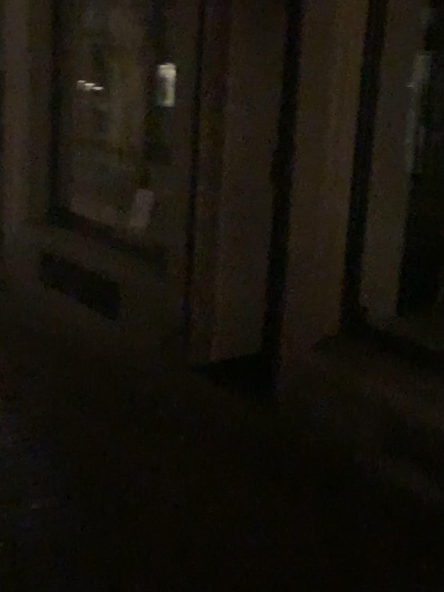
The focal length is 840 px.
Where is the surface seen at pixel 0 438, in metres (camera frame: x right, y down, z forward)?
(-0.98, 0.62, 3.87)

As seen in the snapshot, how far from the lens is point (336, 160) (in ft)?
11.8

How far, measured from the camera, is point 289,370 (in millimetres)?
3909

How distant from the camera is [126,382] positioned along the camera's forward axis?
15.0 feet

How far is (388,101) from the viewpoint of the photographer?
12.1 ft

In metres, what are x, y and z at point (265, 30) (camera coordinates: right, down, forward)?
(0.23, -1.43, 4.43)

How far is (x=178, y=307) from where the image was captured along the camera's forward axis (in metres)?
4.67

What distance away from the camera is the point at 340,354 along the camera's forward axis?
3.67 metres

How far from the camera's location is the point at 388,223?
12.8 feet

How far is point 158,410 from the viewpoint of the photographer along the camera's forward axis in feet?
13.7

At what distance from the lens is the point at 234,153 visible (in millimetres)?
4552

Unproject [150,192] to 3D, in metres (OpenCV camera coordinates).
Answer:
(-0.40, -0.58, 4.76)
